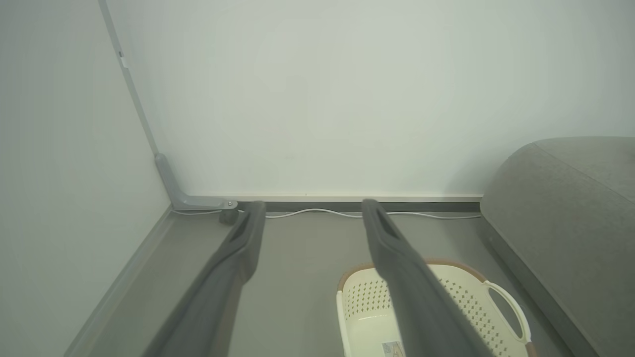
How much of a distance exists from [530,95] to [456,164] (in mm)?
262

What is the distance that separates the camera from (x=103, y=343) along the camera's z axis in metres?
0.50

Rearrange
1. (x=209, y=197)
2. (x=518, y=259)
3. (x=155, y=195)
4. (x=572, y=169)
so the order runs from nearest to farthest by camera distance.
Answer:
(x=572, y=169) < (x=518, y=259) < (x=155, y=195) < (x=209, y=197)

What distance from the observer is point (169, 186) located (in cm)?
75.1

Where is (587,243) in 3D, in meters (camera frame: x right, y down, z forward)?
(0.475, 0.098, 0.405)

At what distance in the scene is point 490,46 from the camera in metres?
0.57

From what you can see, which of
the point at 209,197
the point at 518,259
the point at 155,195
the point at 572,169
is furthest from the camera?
the point at 209,197

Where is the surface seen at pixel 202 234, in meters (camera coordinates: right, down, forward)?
(-0.385, 0.149, 0.776)

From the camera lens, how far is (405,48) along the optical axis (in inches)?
22.76

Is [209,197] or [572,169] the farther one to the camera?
[209,197]

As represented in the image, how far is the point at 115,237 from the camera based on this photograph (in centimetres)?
55.6

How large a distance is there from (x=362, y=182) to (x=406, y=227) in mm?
212

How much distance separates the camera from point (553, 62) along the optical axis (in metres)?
0.59

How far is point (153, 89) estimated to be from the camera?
2.057ft

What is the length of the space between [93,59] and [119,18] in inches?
5.21

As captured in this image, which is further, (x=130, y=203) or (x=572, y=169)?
(x=130, y=203)

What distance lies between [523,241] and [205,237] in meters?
0.87

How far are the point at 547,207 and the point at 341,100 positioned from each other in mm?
529

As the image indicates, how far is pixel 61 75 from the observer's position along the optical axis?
1.343 feet

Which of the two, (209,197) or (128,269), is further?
(209,197)

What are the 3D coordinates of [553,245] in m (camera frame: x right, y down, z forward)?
(0.473, 0.115, 0.471)

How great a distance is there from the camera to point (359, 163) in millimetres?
772

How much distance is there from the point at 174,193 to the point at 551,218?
98.8cm
